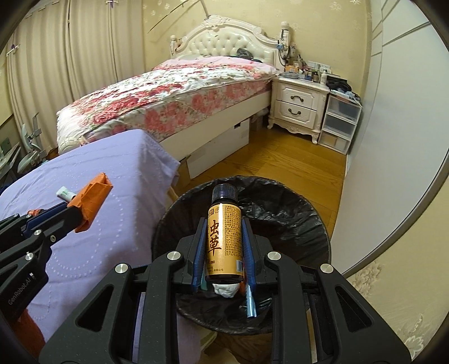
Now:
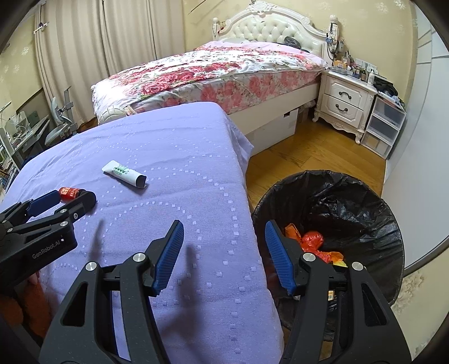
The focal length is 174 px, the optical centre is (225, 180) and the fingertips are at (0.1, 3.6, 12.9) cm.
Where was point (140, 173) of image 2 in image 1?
[75, 194]
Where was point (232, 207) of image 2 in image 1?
[121, 213]
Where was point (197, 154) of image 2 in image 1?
[112, 177]
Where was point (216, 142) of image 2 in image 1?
[126, 165]
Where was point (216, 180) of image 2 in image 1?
[117, 195]
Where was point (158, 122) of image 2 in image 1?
[97, 152]
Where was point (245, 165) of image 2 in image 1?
[167, 180]
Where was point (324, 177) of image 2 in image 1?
[236, 181]
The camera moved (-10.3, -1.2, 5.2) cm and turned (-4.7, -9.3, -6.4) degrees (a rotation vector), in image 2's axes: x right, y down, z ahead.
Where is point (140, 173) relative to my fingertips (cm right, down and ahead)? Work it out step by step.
In image 1: (75, 194)
Lens distortion: too large to triangulate
Estimated depth ~ 17.5 cm
Right of the camera ~ -9.3 cm
Down from the camera ~ -0.8 cm
Offset = (right, down, depth) - fingertips = (-9.3, -0.8, 17.5) - (0.1, 3.6, 12.9) = (-9.4, -4.4, 4.6) cm
Between the fingers? no
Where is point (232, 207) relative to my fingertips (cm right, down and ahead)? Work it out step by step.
In image 1: (121, 213)
Lens distortion: too large to triangulate
Estimated depth ~ 15.1 cm
Right of the camera = (x - centre x) * depth / focal length = (232 - 225) * 15.1 / 174 = 0.6 cm
Down from the camera = (y - centre y) * depth / focal length = (207 - 180) * 15.1 / 174 = 2.3 cm
Offset = (right, down, depth) - fingertips = (0.6, 2.3, 15.1) - (0.1, 3.6, 12.9) = (0.5, -1.3, 2.2) cm
Between the fingers? no
